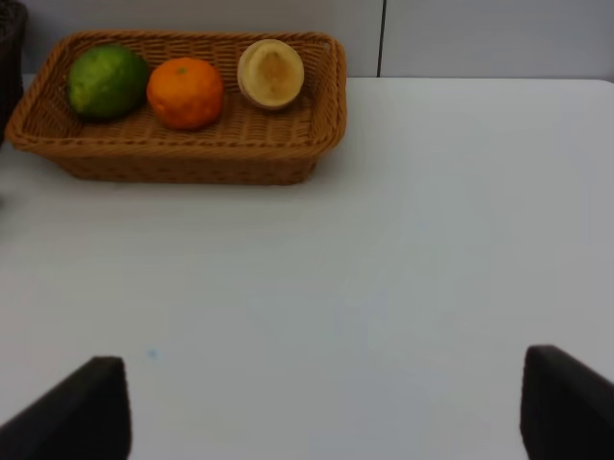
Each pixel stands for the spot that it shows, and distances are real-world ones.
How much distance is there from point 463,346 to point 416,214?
15.2cm

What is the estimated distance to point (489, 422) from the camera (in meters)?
0.417

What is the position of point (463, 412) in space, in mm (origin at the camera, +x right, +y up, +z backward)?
(111, -129, -421)

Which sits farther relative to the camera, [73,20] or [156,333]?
[73,20]

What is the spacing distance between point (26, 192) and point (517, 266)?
0.472 meters

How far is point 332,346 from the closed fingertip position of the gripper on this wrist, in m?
0.345

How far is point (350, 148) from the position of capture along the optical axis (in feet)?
2.098

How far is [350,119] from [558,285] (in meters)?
0.296

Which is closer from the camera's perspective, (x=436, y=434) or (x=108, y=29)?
(x=436, y=434)

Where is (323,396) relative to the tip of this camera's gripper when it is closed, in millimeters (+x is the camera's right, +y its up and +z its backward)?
(8, -90, -308)

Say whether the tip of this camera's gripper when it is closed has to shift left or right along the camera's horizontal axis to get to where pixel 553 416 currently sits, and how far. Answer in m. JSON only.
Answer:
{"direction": "right", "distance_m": 0.041}

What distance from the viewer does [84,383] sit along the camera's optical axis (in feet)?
0.337

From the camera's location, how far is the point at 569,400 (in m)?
0.099

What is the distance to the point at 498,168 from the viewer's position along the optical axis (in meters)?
0.618

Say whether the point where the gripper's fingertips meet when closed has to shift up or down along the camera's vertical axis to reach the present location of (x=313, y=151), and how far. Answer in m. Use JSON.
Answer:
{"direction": "up", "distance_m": 0.104}

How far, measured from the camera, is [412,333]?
1.536ft

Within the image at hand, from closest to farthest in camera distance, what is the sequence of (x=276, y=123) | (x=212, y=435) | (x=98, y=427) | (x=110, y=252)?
1. (x=98, y=427)
2. (x=212, y=435)
3. (x=110, y=252)
4. (x=276, y=123)

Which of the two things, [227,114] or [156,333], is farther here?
[227,114]

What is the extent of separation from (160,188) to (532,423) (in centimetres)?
51.9

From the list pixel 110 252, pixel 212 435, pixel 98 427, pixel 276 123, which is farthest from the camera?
pixel 276 123

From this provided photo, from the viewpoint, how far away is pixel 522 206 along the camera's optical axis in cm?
57.7

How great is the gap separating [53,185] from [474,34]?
19.96 inches

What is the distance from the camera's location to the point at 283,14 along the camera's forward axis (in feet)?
2.258

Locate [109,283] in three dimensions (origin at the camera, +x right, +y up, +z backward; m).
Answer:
(-0.170, -0.044, -0.502)

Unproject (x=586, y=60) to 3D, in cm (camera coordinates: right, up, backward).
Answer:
(34.5, 21.3, -73.4)

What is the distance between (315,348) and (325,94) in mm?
299

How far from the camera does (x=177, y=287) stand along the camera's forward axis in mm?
500
